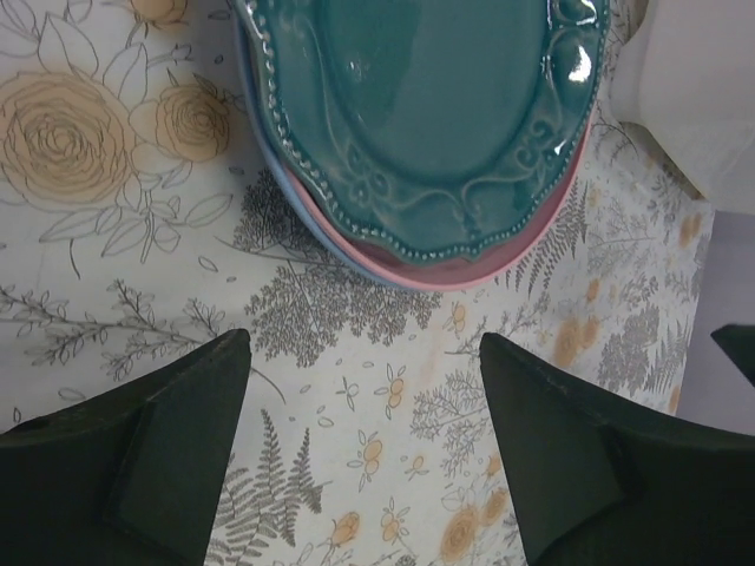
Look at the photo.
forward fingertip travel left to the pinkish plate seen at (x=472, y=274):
7 centimeters.
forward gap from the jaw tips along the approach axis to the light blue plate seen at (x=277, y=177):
5 centimeters.
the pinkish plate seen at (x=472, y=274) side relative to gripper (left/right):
Right.
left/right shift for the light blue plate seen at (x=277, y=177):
3 centimeters to the left.
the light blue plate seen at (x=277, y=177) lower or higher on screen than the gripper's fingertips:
Higher.
